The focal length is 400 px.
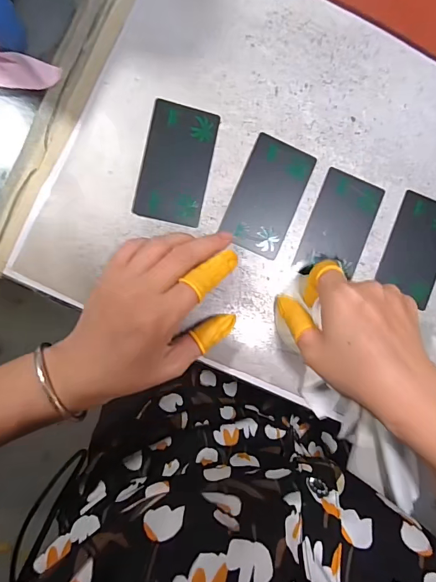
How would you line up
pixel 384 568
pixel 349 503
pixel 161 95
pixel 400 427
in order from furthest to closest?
pixel 161 95
pixel 400 427
pixel 349 503
pixel 384 568

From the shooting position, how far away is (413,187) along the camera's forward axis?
12.18 inches

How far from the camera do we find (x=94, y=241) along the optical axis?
29.6cm

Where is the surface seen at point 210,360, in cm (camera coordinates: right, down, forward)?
(-0.5, 5.3, 30.2)

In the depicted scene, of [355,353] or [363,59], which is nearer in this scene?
[355,353]

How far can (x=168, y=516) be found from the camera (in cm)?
18.7

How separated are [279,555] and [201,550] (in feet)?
0.11

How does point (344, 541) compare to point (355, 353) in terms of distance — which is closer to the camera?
point (344, 541)

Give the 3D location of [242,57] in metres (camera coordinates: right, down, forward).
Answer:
(0.020, -0.177, 0.305)

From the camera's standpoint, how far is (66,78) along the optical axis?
0.30 m

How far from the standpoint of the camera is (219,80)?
11.94 inches

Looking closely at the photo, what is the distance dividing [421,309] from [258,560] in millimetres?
231

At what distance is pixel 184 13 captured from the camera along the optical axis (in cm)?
30.2

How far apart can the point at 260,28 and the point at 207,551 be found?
0.34 metres

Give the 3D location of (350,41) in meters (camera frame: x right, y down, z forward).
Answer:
(0.104, -0.193, 0.306)

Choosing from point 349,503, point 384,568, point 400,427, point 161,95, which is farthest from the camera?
point 161,95

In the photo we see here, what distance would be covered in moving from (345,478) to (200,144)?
249 millimetres

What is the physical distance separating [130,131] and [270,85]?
0.11 meters

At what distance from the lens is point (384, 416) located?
0.758 feet

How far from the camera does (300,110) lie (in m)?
0.30

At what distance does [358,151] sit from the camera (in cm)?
30.7

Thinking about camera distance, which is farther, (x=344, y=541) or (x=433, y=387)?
(x=433, y=387)

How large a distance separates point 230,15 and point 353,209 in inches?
6.84
